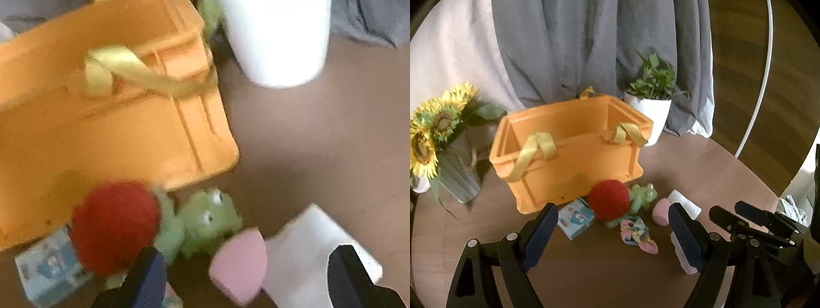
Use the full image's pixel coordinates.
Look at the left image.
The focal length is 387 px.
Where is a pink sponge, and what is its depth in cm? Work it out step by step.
Position in the image: (240, 264)
Edges: (223, 244), (263, 283)
Apparent span = √((263 − 223)² + (283 − 244)²) = 56 px
Physical span ≈ 3.8 cm
Distance = focal length × physical span / apparent span = 387 × 3.8 / 56 = 26.3 cm
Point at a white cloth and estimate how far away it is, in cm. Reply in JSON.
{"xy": [312, 257], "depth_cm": 26.7}
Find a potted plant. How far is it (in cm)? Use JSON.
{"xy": [271, 16], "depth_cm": 37.3}
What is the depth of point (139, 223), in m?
0.271
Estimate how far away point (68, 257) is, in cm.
28.1
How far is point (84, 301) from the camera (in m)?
0.277
